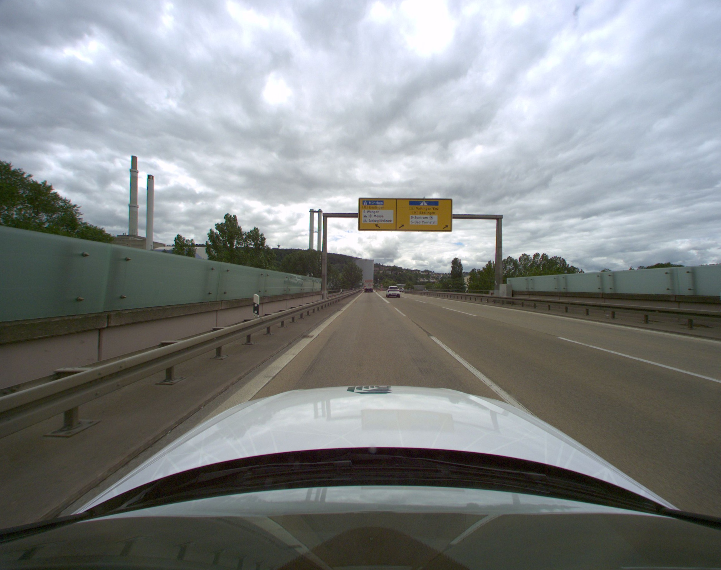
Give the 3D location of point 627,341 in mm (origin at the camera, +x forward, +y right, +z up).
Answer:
(7078, 6861, -1490)

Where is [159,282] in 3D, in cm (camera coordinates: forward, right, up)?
(507, -388, 2)

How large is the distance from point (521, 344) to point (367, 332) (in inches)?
173

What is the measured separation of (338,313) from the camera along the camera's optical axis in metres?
15.5

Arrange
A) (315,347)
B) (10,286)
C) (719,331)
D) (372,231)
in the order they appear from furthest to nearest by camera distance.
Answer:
(372,231) > (719,331) > (315,347) > (10,286)

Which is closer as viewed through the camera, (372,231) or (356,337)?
(356,337)

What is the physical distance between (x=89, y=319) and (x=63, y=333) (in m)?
0.35

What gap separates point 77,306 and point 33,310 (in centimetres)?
46

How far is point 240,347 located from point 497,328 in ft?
26.8

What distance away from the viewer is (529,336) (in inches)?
310

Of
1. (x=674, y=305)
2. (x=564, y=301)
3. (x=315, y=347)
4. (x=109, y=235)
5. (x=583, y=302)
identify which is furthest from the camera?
(x=109, y=235)

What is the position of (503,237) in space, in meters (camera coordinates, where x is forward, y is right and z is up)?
(23.05, 11.75, 3.85)

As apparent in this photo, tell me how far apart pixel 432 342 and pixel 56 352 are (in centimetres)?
687

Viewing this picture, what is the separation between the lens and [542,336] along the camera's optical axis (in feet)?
25.3

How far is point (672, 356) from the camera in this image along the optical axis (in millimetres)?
5484

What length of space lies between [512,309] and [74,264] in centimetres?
1870

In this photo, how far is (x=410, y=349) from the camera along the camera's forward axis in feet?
21.0

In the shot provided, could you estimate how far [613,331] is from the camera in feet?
28.0

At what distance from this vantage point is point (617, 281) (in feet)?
39.9

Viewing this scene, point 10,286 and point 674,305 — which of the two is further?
point 674,305

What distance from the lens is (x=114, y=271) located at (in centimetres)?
415

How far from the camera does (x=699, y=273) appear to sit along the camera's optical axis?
9.17 meters

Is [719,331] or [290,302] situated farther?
[290,302]
